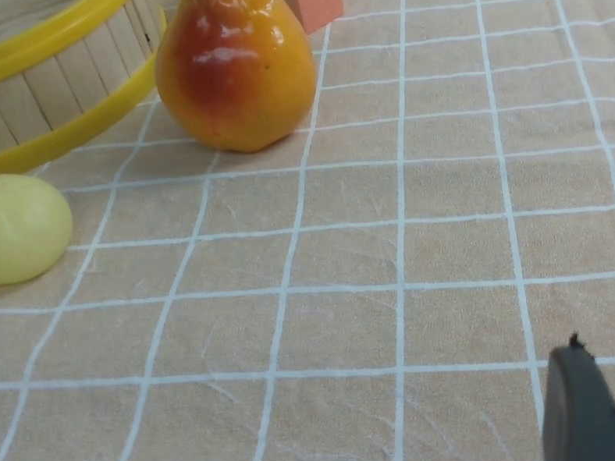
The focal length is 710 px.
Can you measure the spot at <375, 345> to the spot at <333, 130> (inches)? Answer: 5.8
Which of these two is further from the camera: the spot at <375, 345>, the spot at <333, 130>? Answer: spot at <333, 130>
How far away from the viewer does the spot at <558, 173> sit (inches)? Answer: 12.7
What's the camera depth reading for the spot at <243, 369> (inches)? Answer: 11.0
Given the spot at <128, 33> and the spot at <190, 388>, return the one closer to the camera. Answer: spot at <190, 388>
